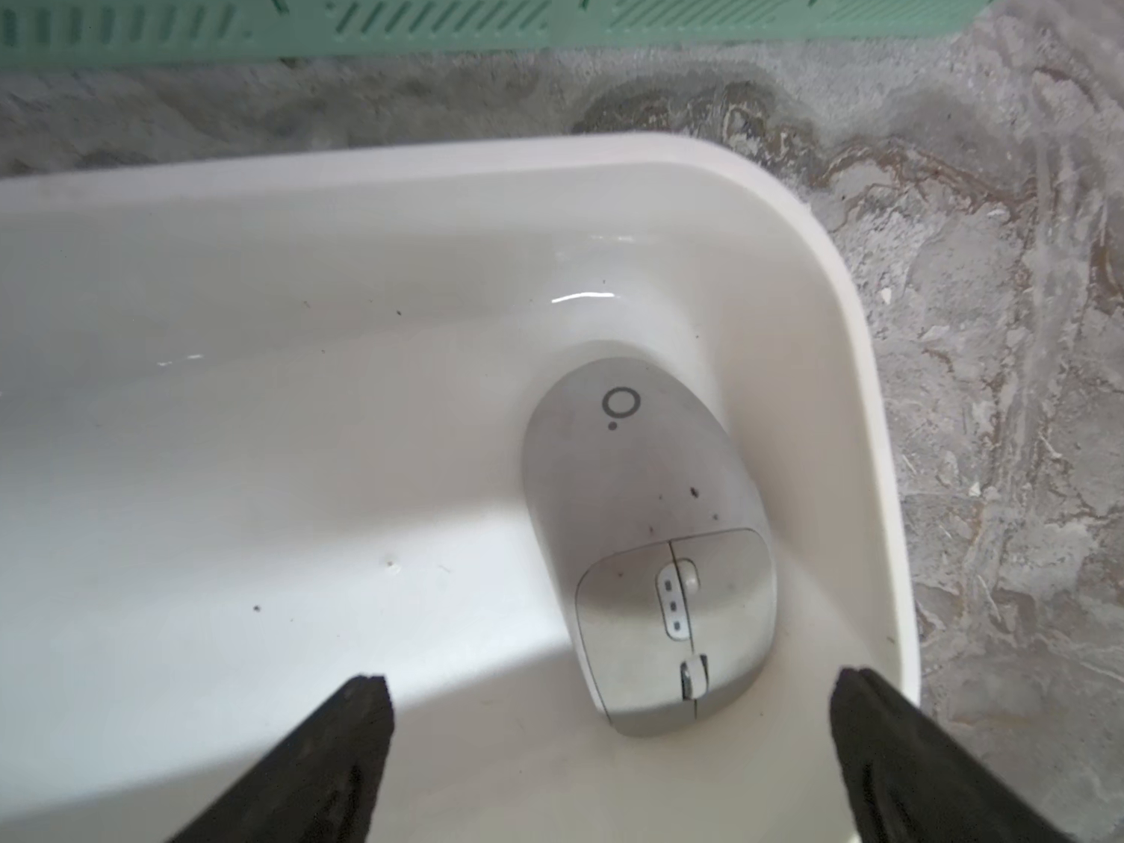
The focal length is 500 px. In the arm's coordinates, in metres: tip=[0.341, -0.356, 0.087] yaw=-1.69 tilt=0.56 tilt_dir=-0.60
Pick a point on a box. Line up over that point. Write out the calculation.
Box: at (861, 351)
Where the gripper would land: (576, 624)
Offset right in the image ≈ 0.056 m
Offset up in the image ≈ 0.061 m
Image right, in the arm's axes = (cos(yaw), sin(yaw)) = (cos(-1.69), sin(-1.69)) = (-0.119, -0.993)
Image up, in the arm's axes = (-sin(yaw), cos(yaw)) = (0.993, -0.119)
Move = offset right × image right + offset up × image up = 0.056 × (-0.119, -0.993) + 0.061 × (0.993, -0.119) = (0.054, -0.063) m
New position = tip + move = (0.341, -0.356) + (0.054, -0.063) = (0.395, -0.419) m
Length of the move = √(0.054² + (-0.063)²) = 0.083 m
Lined up to begin with (within 0.02 m)? 0.083 ≥ 0.02, so no
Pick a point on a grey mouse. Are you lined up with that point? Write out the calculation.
Grey mouse: at (652, 537)
Where the gripper would land: (576, 624)
Offset right in the image ≈ 0.019 m
Offset up in the image ≈ 0.019 m
Image right, in the arm's axes = (cos(yaw), sin(yaw)) = (cos(-1.69), sin(-1.69)) = (-0.119, -0.993)
Image up, in the arm's axes = (-sin(yaw), cos(yaw)) = (0.993, -0.119)
Move = offset right × image right + offset up × image up = 0.019 × (-0.119, -0.993) + 0.019 × (0.993, -0.119) = (0.017, -0.021) m
New position = tip + move = (0.341, -0.356) + (0.017, -0.021) = (0.358, -0.377) m
Length of the move = √(0.017² + (-0.021)²) = 0.027 m
Lined up (within 0.02 m)? 0.027 ≥ 0.02, so no
